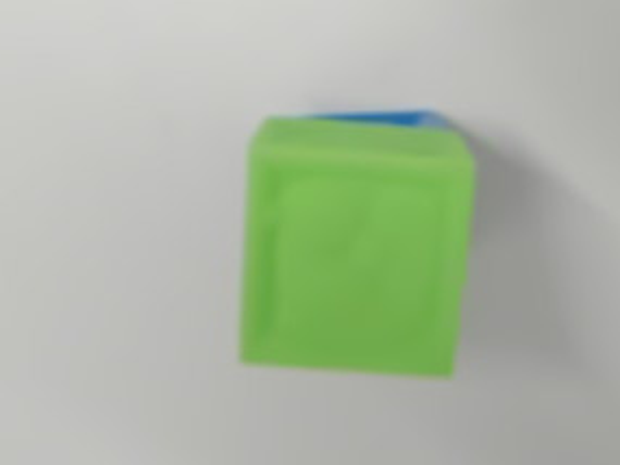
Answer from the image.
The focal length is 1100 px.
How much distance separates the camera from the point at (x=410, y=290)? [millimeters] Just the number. 269
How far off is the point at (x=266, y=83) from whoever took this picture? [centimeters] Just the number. 36.5
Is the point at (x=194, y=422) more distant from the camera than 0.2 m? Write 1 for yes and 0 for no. 1
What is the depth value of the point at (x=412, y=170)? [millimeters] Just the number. 264
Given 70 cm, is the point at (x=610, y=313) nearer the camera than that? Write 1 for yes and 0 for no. 1
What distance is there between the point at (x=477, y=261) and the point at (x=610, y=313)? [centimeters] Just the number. 5.0
